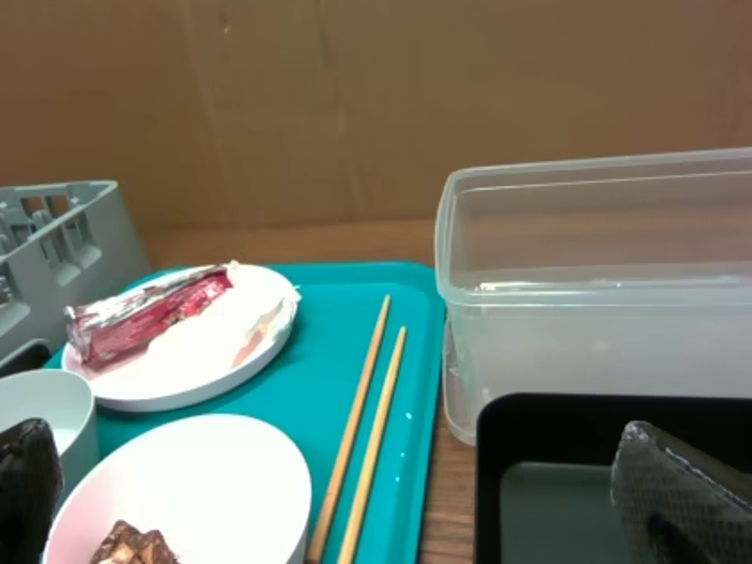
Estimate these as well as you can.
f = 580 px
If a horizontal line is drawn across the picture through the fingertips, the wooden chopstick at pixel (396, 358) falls above it.
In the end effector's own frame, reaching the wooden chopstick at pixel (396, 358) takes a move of 1.7 in right, 6.8 in down and 10.3 in forward.
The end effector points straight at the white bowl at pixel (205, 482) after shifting 2.8 in left and 7.2 in down.
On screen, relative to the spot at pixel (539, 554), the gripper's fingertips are higher.
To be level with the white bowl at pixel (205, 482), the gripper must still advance 6.4 in.
